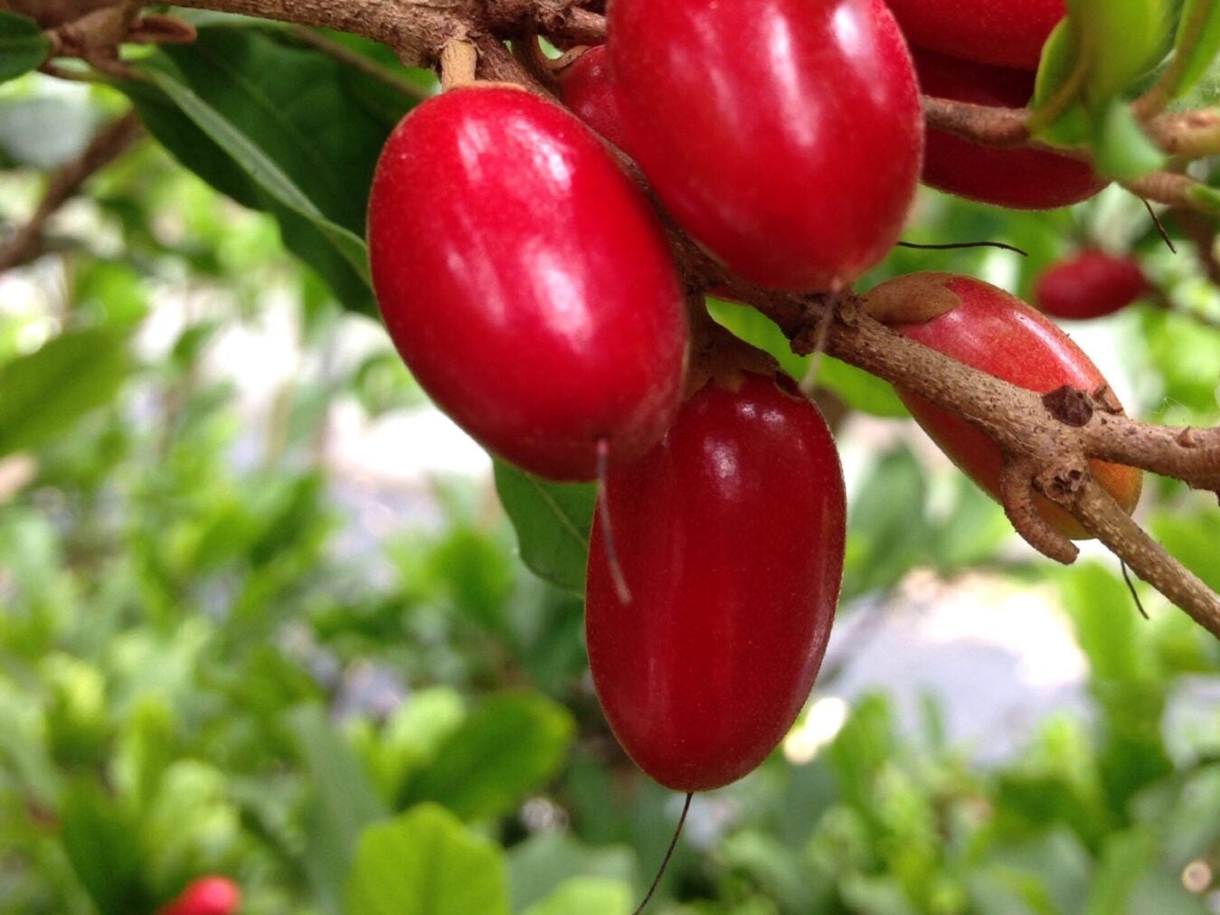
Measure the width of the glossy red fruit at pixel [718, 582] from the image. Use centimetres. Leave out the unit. 1.5
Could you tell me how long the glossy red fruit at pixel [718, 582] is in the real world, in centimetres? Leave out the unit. 2.5
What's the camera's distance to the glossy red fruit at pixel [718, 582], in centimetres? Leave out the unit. 11.8
